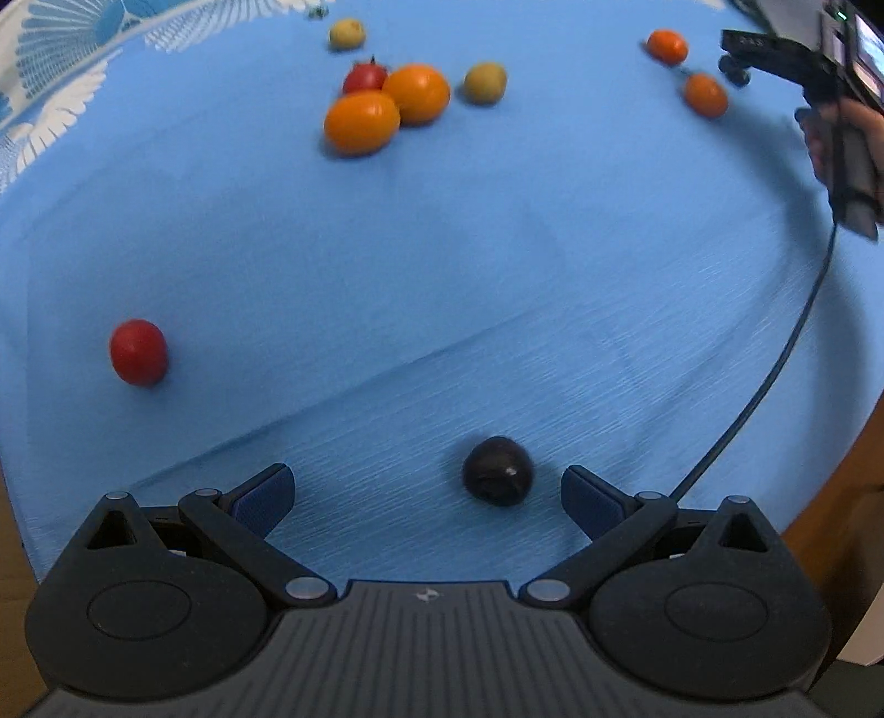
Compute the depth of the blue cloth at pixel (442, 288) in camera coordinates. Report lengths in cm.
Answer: Roughly 17.2 centimeters
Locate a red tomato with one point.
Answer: (138, 352)
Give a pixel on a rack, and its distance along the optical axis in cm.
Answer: Not in the image
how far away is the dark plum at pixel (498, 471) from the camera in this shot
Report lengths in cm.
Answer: Roughly 13.9 centimeters
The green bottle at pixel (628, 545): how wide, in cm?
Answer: No green bottle visible
